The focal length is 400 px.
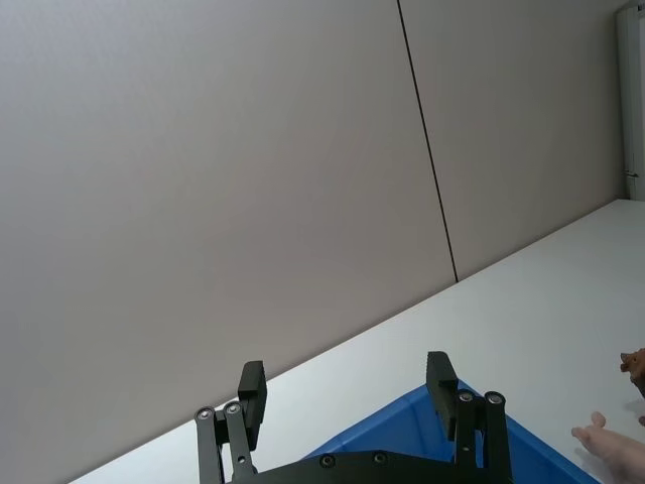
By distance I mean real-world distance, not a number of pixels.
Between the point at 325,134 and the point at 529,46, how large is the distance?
0.391 meters

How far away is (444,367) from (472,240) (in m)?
0.561

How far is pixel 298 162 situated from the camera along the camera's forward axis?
53.8 centimetres

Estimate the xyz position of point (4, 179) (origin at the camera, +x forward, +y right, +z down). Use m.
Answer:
(0.413, -0.336, -0.059)

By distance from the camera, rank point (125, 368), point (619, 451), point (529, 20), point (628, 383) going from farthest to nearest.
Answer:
1. point (529, 20)
2. point (125, 368)
3. point (628, 383)
4. point (619, 451)

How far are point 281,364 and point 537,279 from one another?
420mm

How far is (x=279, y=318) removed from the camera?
56.5cm

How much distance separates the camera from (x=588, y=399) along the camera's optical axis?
1.314ft

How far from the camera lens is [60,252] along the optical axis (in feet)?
1.458

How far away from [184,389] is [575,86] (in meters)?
0.808

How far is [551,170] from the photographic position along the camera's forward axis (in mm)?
722

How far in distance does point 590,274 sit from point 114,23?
719mm

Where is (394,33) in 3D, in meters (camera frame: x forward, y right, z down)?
(0.560, 0.099, -0.286)

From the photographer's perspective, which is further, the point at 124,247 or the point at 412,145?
the point at 412,145

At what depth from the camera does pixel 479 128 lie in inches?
25.32

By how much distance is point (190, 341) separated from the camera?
51.9cm

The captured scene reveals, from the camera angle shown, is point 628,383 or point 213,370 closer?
point 628,383

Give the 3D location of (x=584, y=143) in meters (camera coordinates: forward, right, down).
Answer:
(0.736, 0.486, -0.172)

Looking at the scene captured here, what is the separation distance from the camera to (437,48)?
588 millimetres

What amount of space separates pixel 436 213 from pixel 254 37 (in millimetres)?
372

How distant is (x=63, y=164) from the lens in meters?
0.432

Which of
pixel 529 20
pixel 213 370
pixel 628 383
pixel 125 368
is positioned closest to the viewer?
pixel 628 383

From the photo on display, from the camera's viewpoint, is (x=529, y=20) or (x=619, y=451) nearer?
(x=619, y=451)
